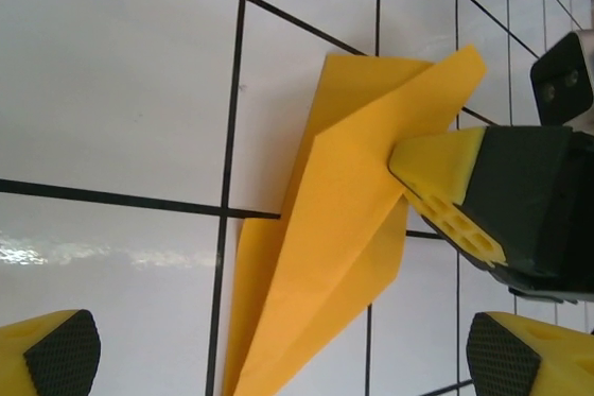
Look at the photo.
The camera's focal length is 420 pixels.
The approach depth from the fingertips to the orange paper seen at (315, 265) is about 7.7 centimeters.
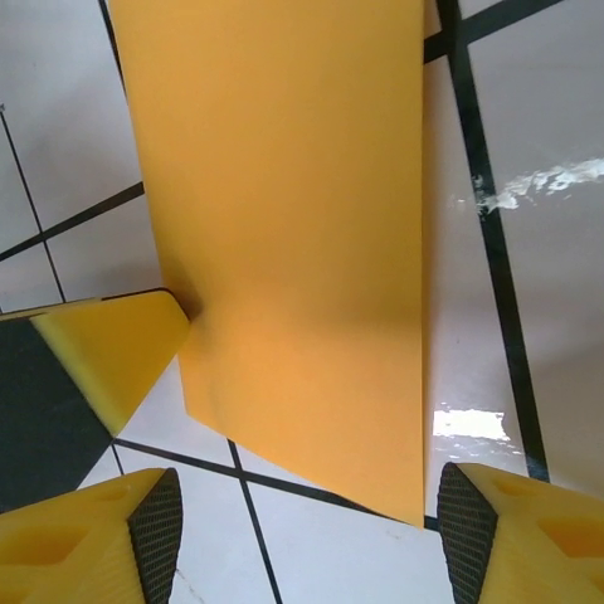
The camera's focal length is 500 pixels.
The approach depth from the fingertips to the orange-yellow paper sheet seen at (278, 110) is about 5.3 centimeters.
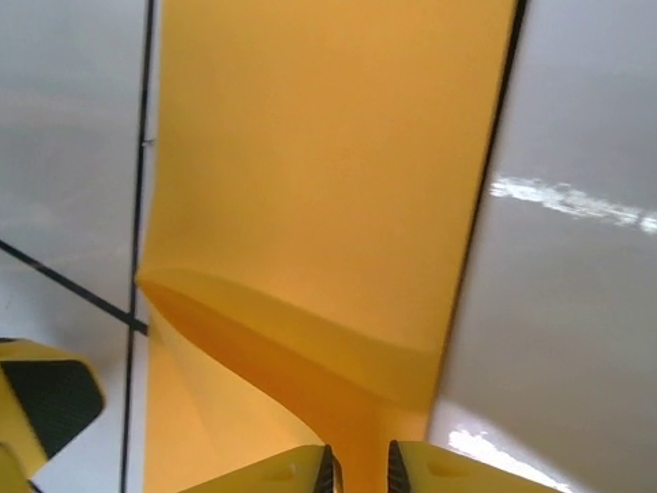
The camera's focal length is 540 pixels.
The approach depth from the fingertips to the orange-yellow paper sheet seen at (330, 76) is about 5.1 centimeters.
